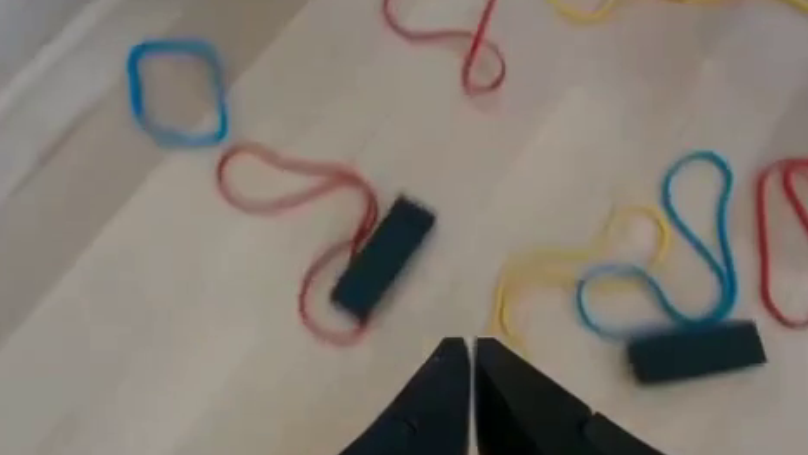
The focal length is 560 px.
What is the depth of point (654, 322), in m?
0.26
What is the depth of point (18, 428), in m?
0.24
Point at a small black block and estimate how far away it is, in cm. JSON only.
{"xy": [692, 353], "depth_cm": 24.2}
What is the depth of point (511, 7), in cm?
29.7
